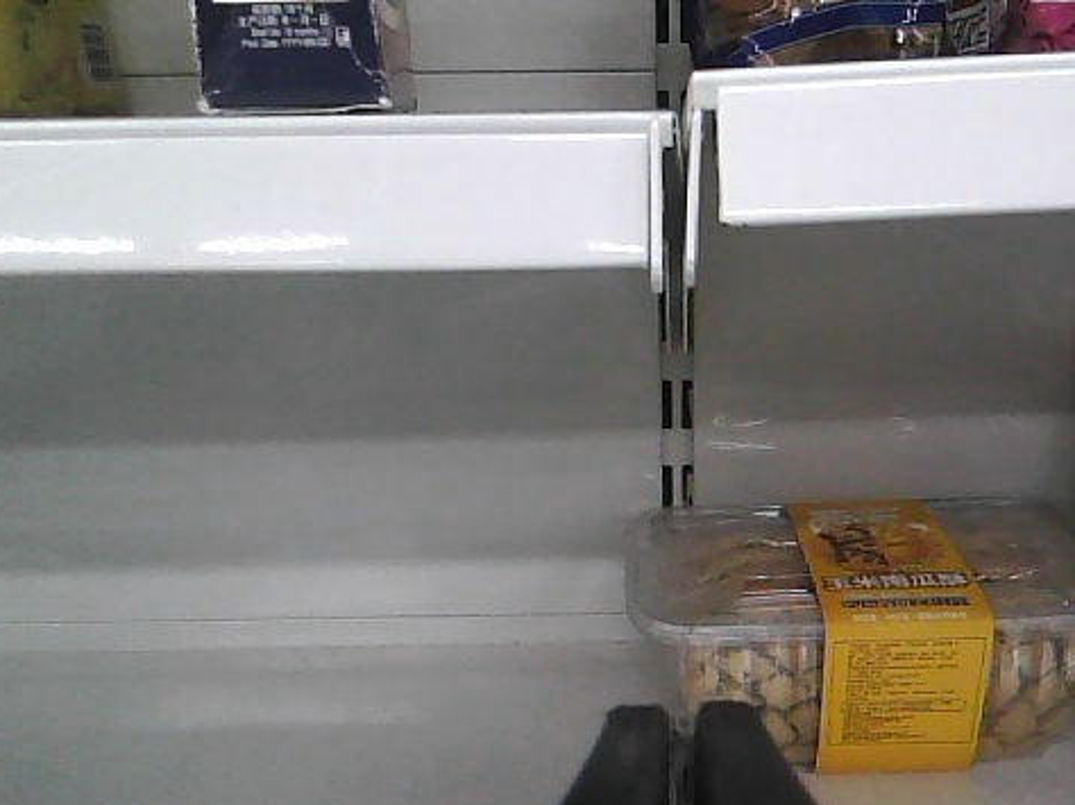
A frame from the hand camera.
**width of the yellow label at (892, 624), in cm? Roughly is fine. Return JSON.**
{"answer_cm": 7}

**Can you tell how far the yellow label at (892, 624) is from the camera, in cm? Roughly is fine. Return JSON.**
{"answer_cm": 48}

